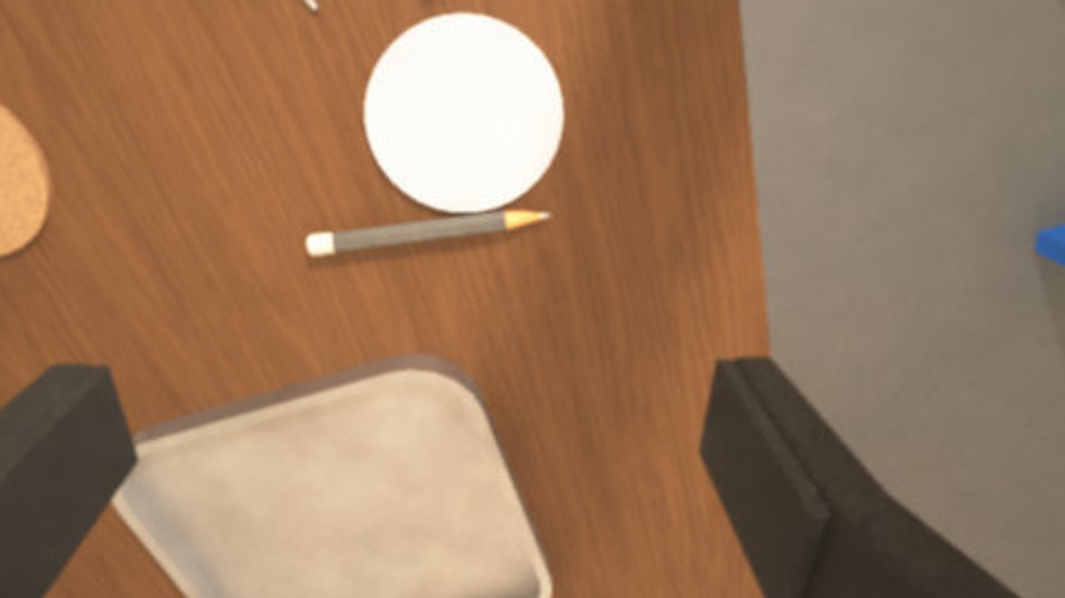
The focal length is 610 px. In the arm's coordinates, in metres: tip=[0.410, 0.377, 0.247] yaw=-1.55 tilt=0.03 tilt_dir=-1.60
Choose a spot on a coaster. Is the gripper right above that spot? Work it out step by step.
Coaster: at (463, 112)
Going straight down, the gripper lands at: (447, 114)
Error right in the picture ≈ 0.008 m
Error up in the picture ≈ 0.001 m
Picture right, in the arm's axes = (cos(yaw), sin(yaw)) = (cos(-1.55), sin(-1.55)) = (0.021, -1.000)
Picture up, in the arm's axes = (-sin(yaw), cos(yaw)) = (1.000, 0.021)
Move = error right · picture right + error up · picture up = 0.008 · (0.021, -1.000) + 0.001 · (1.000, 0.021) = (0.001, -0.008) m
Goal = tip + move = (0.410, 0.377) + (0.001, -0.008) = (0.411, 0.369) m
Length of the move = √(0.001² + (-0.008)²) = 0.008 m
Lined up (within 0.02 m)? 0.008 < 0.02, so yes
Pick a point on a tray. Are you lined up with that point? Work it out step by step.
Tray: at (343, 514)
Going straight down, the gripper lands at: (447, 114)
Error right in the picture ≈ -0.074 m
Error up in the picture ≈ -0.257 m
Picture right, in the arm's axes = (cos(yaw), sin(yaw)) = (cos(-1.55), sin(-1.55)) = (0.021, -1.000)
Picture up, in the arm's axes = (-sin(yaw), cos(yaw)) = (1.000, 0.021)
Move = error right · picture right + error up · picture up = -0.074 · (0.021, -1.000) + (-0.257) · (1.000, 0.021) = (-0.259, 0.069) m
Goal = tip + move = (0.410, 0.377) + (-0.259, 0.069) = (0.151, 0.446) m
Length of the move = √((-0.259)² + 0.069²) = 0.268 m
Lined up (within 0.02 m)? 0.268 ≥ 0.02, so no
